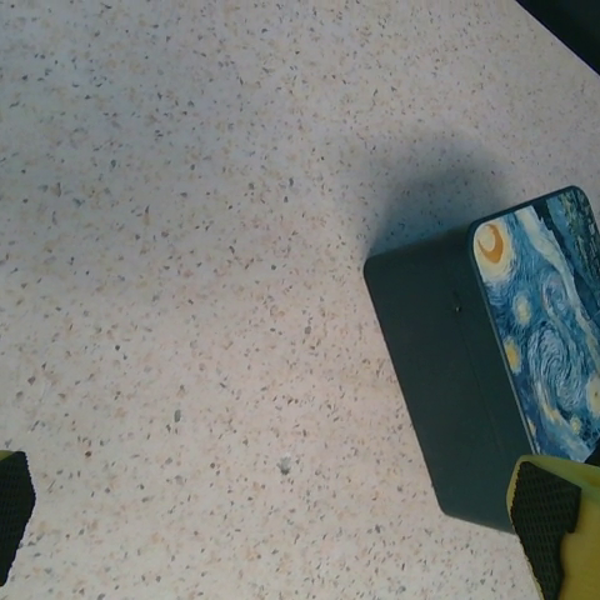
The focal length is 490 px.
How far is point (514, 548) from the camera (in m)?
0.325
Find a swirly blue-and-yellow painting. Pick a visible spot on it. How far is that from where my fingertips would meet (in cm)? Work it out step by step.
Where the fingertips would meet: pixel (266, 478), depth: about 9.3 cm
Swirly blue-and-yellow painting: pixel (539, 255), depth: about 25.5 cm
Ahead = object depth - fingertip depth = 25.5 - 9.3 = 16.2 cm
Right of the fingertips: about 14.7 cm
Down from the fingertips: about -5.7 cm
Total distance = sqrt(ahead^2 + right^2 + down^2) = sqrt(16.2^2 + 14.7^2 + (-5.7)^2) = 22.6 cm
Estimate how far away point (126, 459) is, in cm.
20.9
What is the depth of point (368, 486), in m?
0.271
